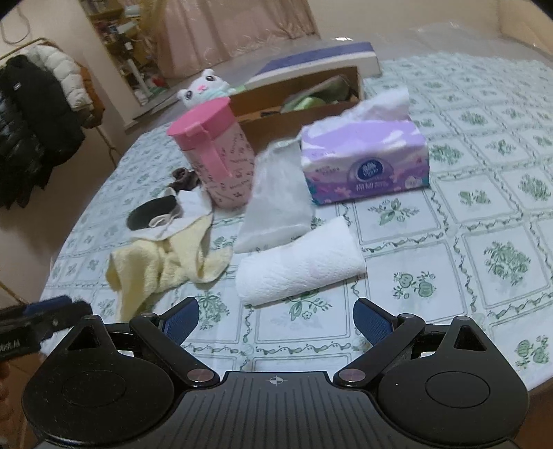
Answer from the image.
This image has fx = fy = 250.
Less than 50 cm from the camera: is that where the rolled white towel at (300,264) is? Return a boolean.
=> True
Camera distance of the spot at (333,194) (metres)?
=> 0.276 m
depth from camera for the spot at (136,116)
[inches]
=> 59.7 in
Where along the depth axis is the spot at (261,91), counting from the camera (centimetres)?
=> 53.2 cm
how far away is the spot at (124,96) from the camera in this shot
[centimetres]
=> 151.8 cm
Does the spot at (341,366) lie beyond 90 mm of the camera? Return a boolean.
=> True
